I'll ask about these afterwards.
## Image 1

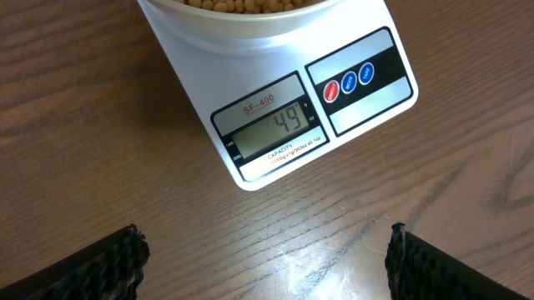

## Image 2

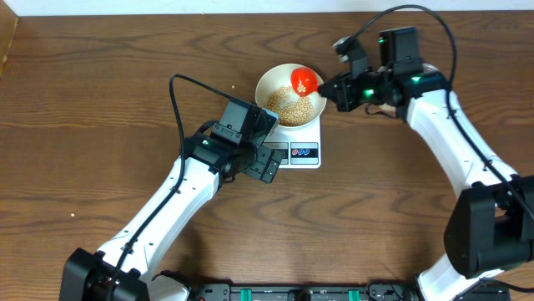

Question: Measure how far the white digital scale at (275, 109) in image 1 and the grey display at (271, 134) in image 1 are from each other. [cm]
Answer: about 1.7 cm

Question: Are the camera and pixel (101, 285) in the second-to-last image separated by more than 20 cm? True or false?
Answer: false

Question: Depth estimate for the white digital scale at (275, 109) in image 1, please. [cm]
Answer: about 18.6 cm

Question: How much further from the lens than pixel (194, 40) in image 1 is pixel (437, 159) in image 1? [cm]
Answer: about 5.3 cm

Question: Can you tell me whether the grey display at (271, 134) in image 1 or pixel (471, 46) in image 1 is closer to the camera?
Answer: the grey display at (271, 134) in image 1

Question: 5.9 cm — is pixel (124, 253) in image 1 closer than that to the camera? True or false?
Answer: false

